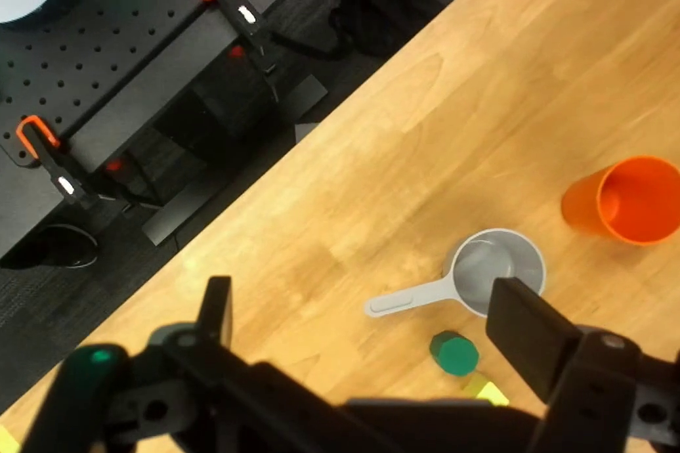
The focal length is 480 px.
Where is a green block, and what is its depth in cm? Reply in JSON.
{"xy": [456, 355], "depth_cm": 47.1}
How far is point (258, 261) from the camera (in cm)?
53.3
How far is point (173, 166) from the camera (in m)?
1.352
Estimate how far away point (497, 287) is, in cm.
15.5
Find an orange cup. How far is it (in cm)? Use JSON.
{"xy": [586, 203], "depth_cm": 44.4}
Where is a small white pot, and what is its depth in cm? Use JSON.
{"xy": [480, 270], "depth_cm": 50.9}
